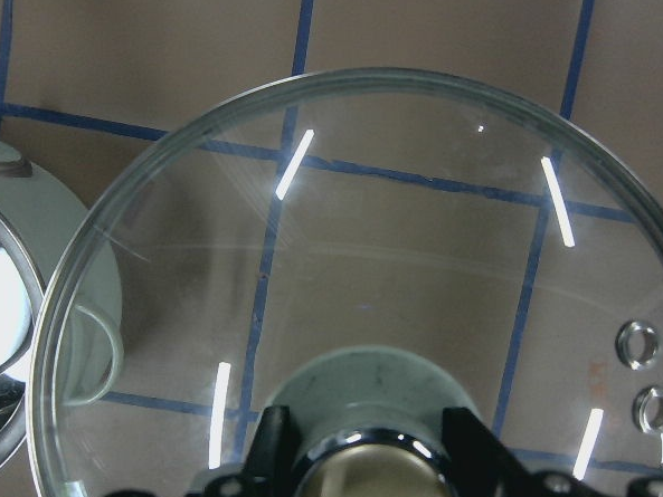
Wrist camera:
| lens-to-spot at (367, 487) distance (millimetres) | 126 |
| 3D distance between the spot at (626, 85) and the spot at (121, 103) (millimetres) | 437 |
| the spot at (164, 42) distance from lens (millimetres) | 428 |
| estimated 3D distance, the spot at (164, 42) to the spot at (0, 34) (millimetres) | 134 |
